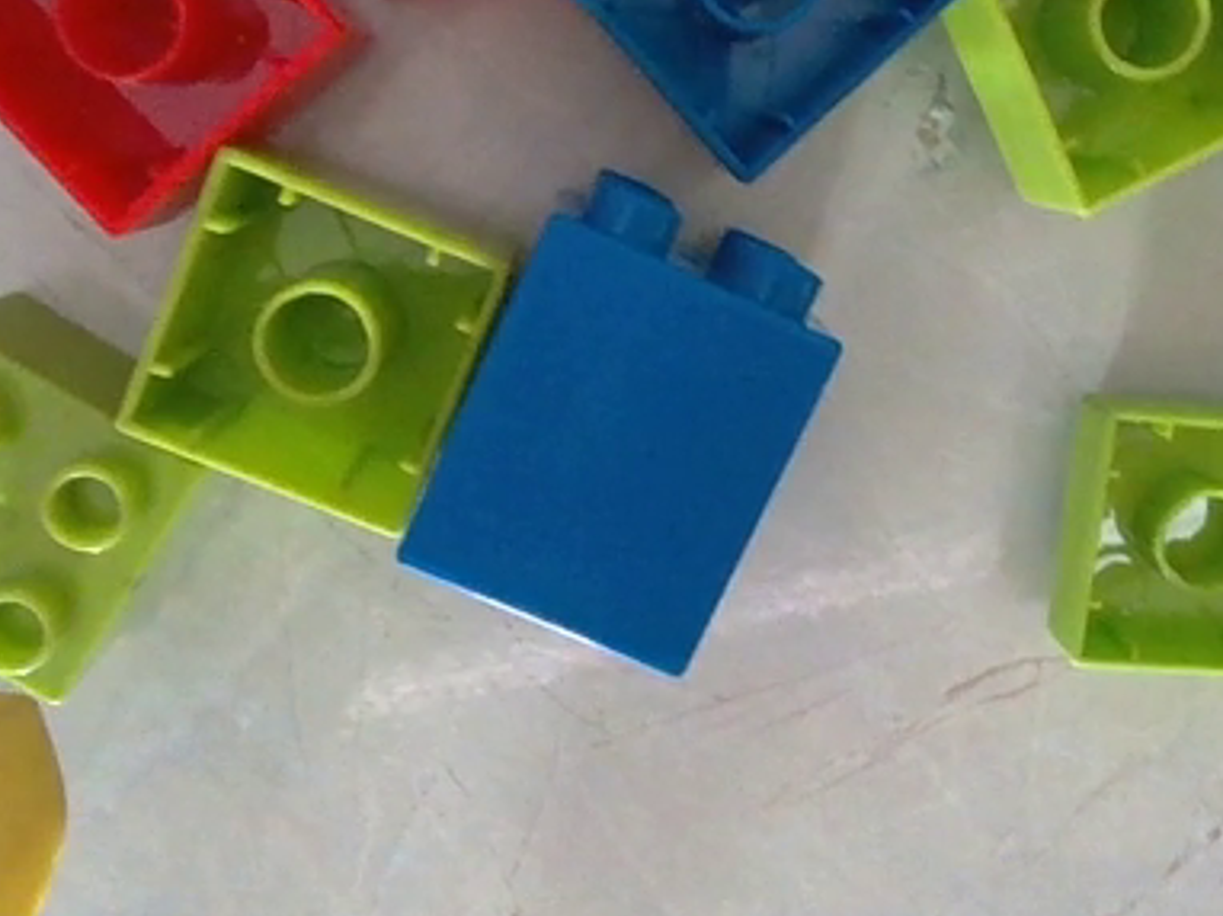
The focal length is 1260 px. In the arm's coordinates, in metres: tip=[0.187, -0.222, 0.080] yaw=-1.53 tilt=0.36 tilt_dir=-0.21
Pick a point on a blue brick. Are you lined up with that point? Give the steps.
Blue brick: at (625, 449)
Where the gripper would land: (649, 599)
Offset right in the image ~ -0.002 m
Offset up in the image ~ 0.015 m
Image right, in the arm's axes = (cos(yaw), sin(yaw)) = (cos(-1.53), sin(-1.53)) = (0.041, -0.999)
Image up, in the arm's axes = (-sin(yaw), cos(yaw)) = (0.999, 0.041)
Move = offset right * image right + offset up * image up = -0.002 * (0.041, -0.999) + 0.015 * (0.999, 0.041) = (0.015, 0.003) m
New position = tip + move = (0.187, -0.222) + (0.015, 0.003) = (0.202, -0.219) m
Length of the move = sqrt(0.015**2 + 0.003**2) = 0.015 m
Lined up (within 0.02 m)? 0.015 < 0.02, so yes
